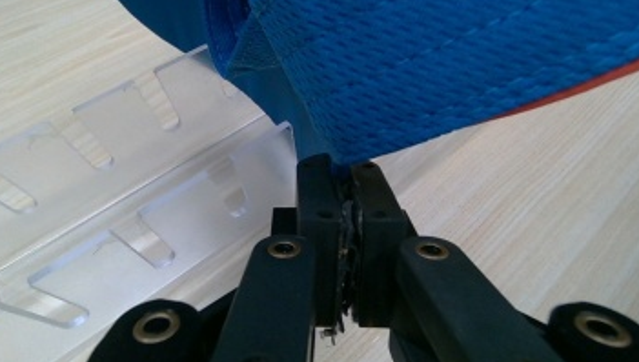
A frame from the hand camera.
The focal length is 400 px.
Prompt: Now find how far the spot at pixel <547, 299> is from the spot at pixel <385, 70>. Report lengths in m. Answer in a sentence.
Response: The distance of the spot at pixel <385, 70> from the spot at pixel <547, 299> is about 0.169 m.

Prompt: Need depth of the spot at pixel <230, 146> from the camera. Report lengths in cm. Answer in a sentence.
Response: The spot at pixel <230, 146> is at a depth of 23.2 cm.

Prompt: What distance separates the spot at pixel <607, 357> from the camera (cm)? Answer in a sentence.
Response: The spot at pixel <607, 357> appears at a camera distance of 5.3 cm.

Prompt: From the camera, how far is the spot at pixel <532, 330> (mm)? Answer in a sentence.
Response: Measured from the camera, the spot at pixel <532, 330> is 55 mm away.

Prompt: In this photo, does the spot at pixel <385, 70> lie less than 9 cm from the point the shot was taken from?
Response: Yes

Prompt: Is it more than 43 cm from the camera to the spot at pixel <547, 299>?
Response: No

